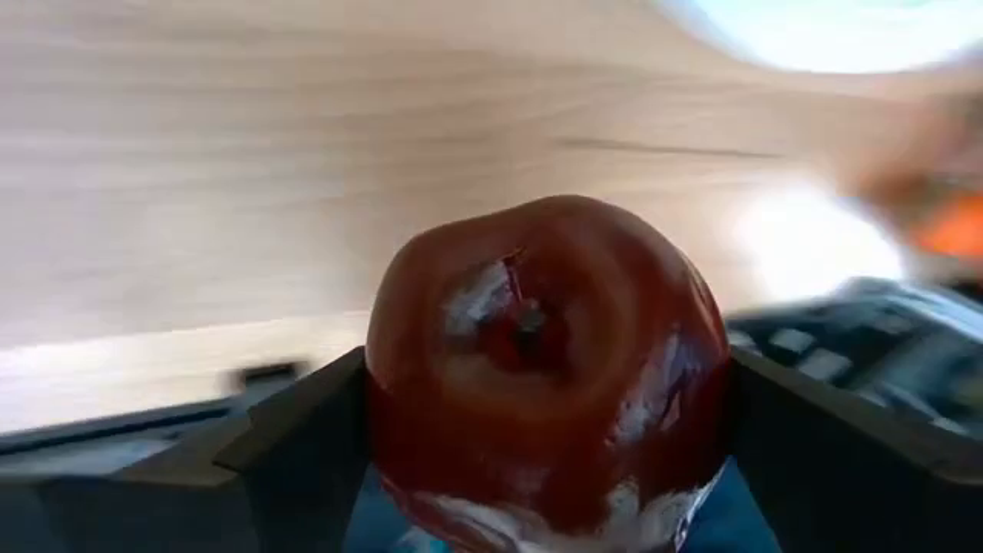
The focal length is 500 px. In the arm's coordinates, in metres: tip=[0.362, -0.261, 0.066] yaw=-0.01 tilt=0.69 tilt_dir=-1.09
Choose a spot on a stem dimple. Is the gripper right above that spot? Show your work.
Stem dimple: at (522, 320)
Spot straight below the gripper: (448, 178)
Gap right in the picture ≈ -0.007 m, after correcting for the viewing angle (in raw pixels, the point is right of the landing spot)
Gap up in the picture ≈ 0.028 m, after correcting for the viewing angle (in raw pixels, the point is below the landing spot)
Picture right, in the arm's axes = (cos(yaw), sin(yaw)) = (cos(-0.01), sin(-0.01)) = (1.000, -0.010)
Picture up, in the arm's axes = (-sin(yaw), cos(yaw)) = (0.010, 1.000)
Move = gap right * picture right + gap up * picture up = -0.007 * (1.000, -0.010) + 0.028 * (0.010, 1.000) = (-0.007, 0.028) m
Target = tip + move = (0.362, -0.261) + (-0.007, 0.028) = (0.355, -0.233) m
Distance to move = sqrt((-0.007)^2 + 0.028^2) = 0.029 m
Lined up (within 0.02 m)? 0.029 >= 0.02, so no
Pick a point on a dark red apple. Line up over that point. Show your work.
Dark red apple: at (536, 361)
Spot straight below the gripper: (448, 178)
Gap right in the picture ≈ -0.007 m, after correcting for the viewing angle (in raw pixels, the point is right of the landing spot)
Gap up in the picture ≈ 0.026 m, after correcting for the viewing angle (in raw pixels, the point is below the landing spot)
Picture right, in the arm's axes = (cos(yaw), sin(yaw)) = (cos(-0.01), sin(-0.01)) = (1.000, -0.010)
Picture up, in the arm's axes = (-sin(yaw), cos(yaw)) = (0.010, 1.000)
Move = gap right * picture right + gap up * picture up = -0.007 * (1.000, -0.010) + 0.026 * (0.010, 1.000) = (-0.007, 0.026) m
Target = tip + move = (0.362, -0.261) + (-0.007, 0.026) = (0.355, -0.235) m
Distance to move = sqrt((-0.007)^2 + 0.026^2) = 0.027 m
Lined up before the move (within 0.02 m)? 0.027 >= 0.02, so no
